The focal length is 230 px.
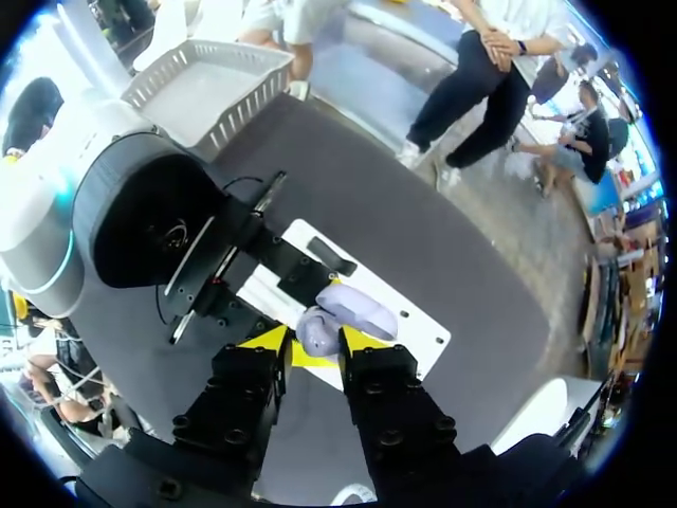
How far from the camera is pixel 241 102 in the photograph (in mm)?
257

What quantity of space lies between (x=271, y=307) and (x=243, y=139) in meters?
0.260

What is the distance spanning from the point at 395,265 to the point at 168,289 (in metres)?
0.271

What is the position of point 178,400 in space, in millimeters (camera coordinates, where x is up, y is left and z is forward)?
(-248, 237, 238)

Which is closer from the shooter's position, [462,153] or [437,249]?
[437,249]

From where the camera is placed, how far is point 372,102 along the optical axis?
45.64 inches

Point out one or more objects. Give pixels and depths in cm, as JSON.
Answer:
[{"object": "case", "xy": [315, 331], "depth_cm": 10.8}]

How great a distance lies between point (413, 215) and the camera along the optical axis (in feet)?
1.034

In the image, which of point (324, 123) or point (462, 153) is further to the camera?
point (462, 153)

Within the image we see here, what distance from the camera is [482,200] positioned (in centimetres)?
110.0

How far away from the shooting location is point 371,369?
2.92 inches

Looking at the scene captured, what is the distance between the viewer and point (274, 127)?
0.319 metres

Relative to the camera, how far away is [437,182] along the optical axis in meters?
1.092

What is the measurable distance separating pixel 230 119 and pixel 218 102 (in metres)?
0.132

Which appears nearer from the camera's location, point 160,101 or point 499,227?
point 160,101

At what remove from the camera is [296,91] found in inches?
38.08

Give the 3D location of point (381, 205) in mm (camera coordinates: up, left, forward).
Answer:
(60, -81, 313)

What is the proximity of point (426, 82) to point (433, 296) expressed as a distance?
1.761 meters
